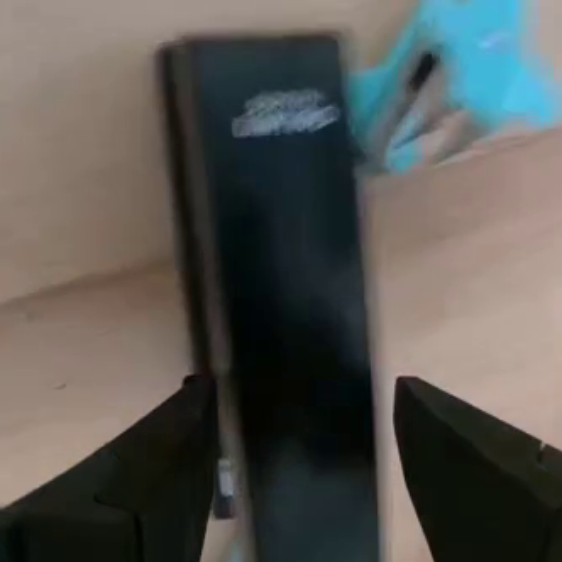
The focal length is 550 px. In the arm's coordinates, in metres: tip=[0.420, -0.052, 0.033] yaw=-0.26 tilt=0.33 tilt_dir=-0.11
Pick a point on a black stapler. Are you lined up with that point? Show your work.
Black stapler: at (281, 288)
Spot straight below the gripper: (310, 406)
Error right in the picture ~ -0.007 m
Error up in the picture ~ 0.025 m
Picture right, in the arm's axes = (cos(yaw), sin(yaw)) = (cos(-0.26), sin(-0.26)) = (0.966, -0.257)
Picture up, in the arm's axes = (-sin(yaw), cos(yaw)) = (0.257, 0.966)
Move = error right * picture right + error up * picture up = -0.007 * (0.966, -0.257) + 0.025 * (0.257, 0.966) = (0.000, 0.026) m
Goal = tip + move = (0.420, -0.052) + (0.000, 0.026) = (0.420, -0.026) m
Distance to move = sqrt(0.000**2 + 0.026**2) = 0.026 m
Lined up (within 0.02 m)? 0.026 >= 0.02, so no
